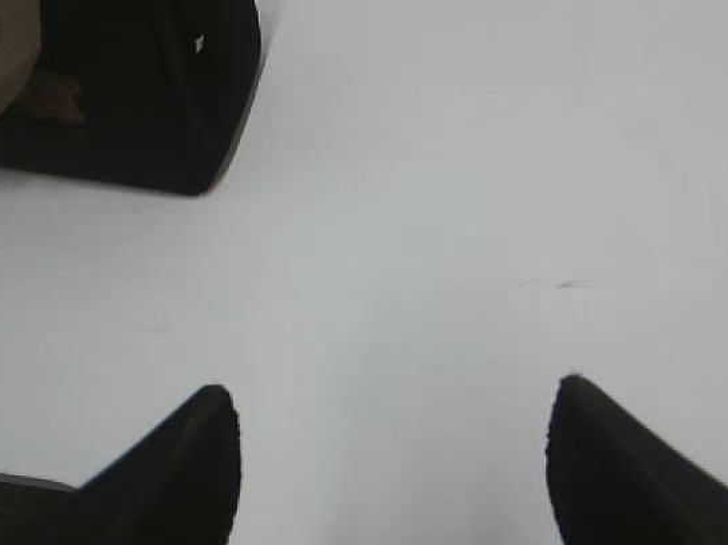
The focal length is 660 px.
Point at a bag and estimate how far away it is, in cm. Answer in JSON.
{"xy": [133, 95], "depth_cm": 36.8}
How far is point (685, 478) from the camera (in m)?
0.085
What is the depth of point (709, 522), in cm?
7.5
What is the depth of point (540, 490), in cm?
33.4
